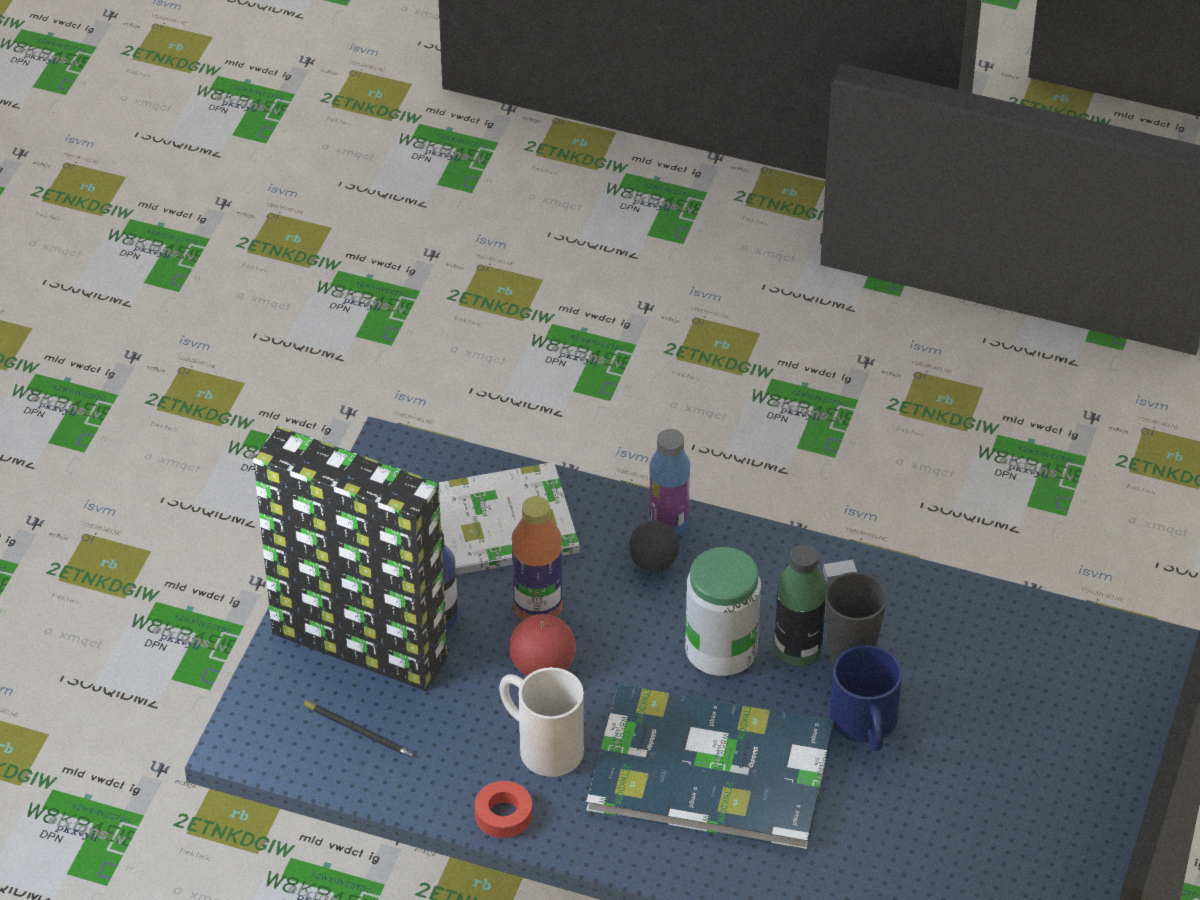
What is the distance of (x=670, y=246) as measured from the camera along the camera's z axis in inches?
210.99

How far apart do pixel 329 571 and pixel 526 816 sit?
0.336 metres

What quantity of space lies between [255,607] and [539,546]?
102.7 cm

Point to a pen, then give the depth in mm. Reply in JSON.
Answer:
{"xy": [357, 728], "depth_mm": 3948}

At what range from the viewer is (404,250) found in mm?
5354

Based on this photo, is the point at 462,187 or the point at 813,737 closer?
the point at 813,737

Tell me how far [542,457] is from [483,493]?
3.025 feet

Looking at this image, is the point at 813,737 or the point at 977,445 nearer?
the point at 813,737

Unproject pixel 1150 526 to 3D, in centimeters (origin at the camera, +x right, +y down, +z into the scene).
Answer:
(75.0, 10.4, 499.8)

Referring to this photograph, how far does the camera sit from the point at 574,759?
3.908 m

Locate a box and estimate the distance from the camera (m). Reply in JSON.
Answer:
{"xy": [352, 557], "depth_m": 3.874}

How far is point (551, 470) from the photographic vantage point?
4187mm

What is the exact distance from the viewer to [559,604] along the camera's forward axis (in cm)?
405.2

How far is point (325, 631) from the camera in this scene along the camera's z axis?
3.994 meters

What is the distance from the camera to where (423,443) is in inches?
166.66

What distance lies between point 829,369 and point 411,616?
1.425 metres

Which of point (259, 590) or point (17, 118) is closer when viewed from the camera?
point (259, 590)

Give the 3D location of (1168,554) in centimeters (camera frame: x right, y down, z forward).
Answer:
(77.0, 14.1, 496.5)

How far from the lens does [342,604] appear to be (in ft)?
12.936
